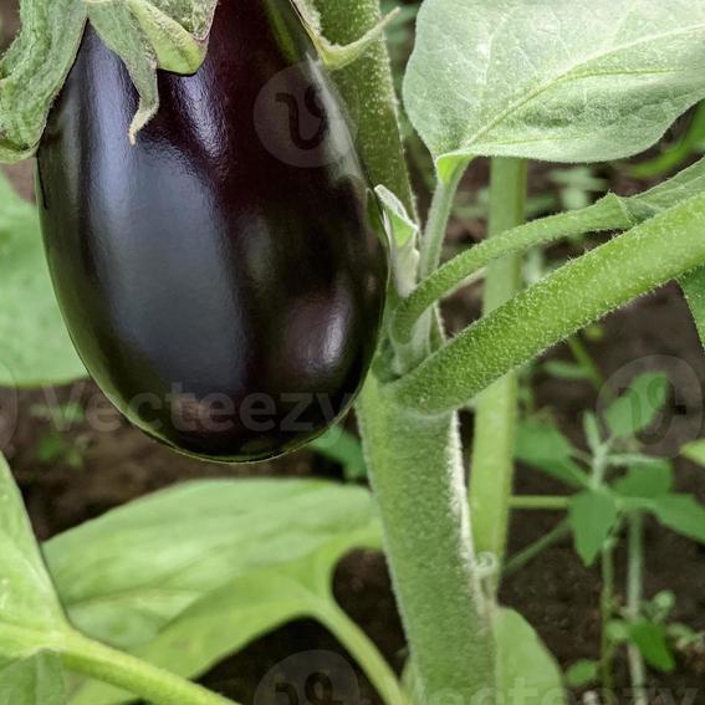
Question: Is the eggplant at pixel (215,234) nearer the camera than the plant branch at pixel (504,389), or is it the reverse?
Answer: The eggplant

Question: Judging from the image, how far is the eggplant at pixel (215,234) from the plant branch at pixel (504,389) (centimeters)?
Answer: 16.5 centimeters

